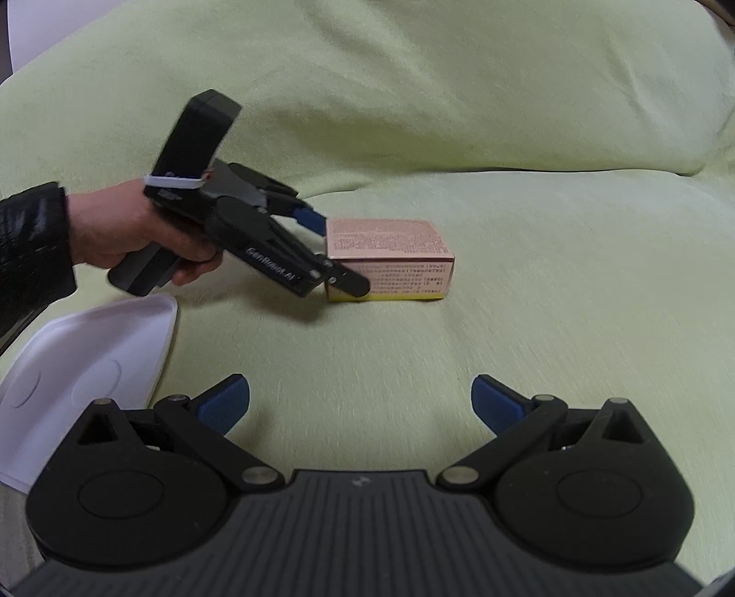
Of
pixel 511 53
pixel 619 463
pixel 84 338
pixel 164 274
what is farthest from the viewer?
pixel 511 53

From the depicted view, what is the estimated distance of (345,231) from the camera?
0.30 m

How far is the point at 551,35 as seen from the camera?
1.090 ft

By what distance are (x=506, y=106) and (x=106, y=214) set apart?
50.7 centimetres

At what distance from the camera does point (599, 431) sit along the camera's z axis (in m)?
0.06

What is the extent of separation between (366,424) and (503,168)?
469mm

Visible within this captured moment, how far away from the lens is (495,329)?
0.25 meters

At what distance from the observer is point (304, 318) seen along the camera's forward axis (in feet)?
0.95

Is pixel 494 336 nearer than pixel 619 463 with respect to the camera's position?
No

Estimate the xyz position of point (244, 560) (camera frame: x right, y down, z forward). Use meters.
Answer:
(-0.016, 0.038, 0.035)

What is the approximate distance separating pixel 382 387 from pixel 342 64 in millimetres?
410

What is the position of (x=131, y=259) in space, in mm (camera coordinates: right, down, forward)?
(-184, -27, 229)

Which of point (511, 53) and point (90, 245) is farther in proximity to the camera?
point (511, 53)

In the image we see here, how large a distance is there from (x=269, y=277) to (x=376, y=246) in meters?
0.10

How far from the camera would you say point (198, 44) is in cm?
34.5

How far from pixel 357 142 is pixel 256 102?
15.8 centimetres

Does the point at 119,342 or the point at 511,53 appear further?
the point at 511,53

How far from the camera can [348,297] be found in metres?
0.30

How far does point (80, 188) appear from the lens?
0.40 meters

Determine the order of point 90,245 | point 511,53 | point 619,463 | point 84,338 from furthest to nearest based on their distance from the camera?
point 511,53 > point 84,338 > point 90,245 > point 619,463

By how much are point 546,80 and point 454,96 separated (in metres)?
0.15

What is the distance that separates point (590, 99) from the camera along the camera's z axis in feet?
1.25

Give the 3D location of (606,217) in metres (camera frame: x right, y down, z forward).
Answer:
(0.312, -0.095, 0.341)
